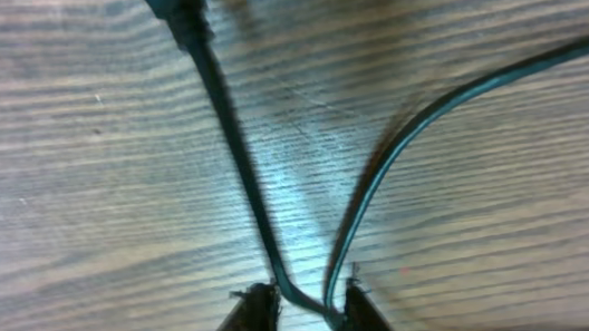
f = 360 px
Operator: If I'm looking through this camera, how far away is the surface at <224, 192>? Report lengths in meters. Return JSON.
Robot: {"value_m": 0.138}
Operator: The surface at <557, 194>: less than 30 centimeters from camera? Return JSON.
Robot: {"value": true}
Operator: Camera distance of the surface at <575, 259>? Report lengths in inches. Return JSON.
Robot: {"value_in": 6.0}
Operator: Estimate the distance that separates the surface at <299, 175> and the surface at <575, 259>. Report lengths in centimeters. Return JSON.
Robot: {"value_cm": 13.0}
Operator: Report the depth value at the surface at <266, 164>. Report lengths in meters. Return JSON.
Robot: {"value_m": 0.130}
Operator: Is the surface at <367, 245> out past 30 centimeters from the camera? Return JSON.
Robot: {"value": false}
